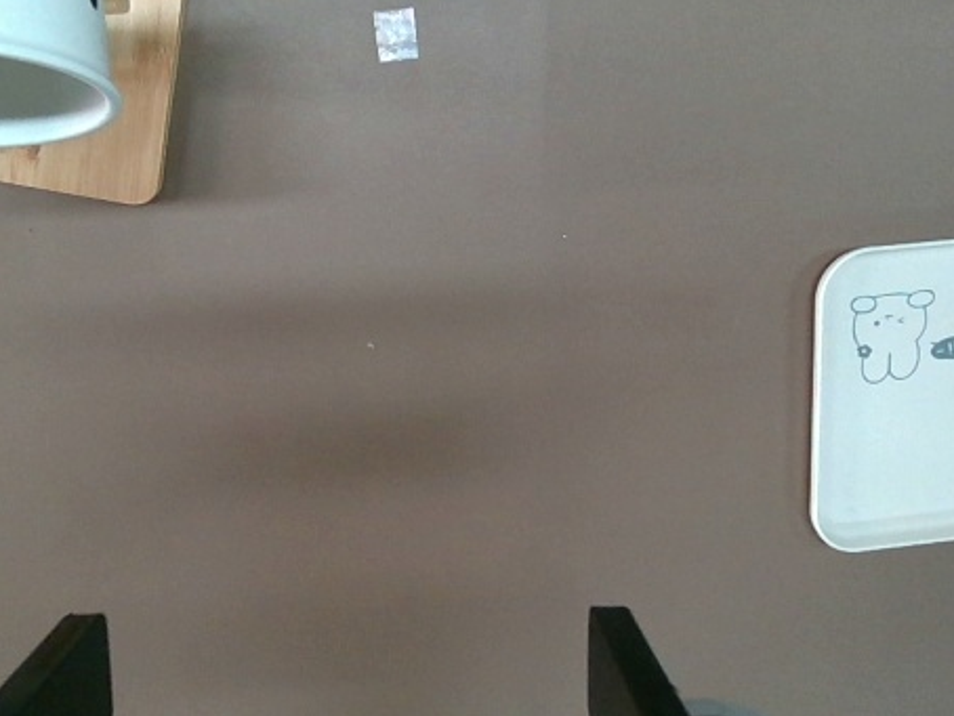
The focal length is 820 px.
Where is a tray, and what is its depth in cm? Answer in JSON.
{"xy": [942, 339], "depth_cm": 55.4}
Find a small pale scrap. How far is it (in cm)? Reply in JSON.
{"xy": [396, 28], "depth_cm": 48.8}
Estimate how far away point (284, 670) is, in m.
0.567
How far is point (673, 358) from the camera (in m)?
0.543
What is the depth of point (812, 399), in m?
0.556
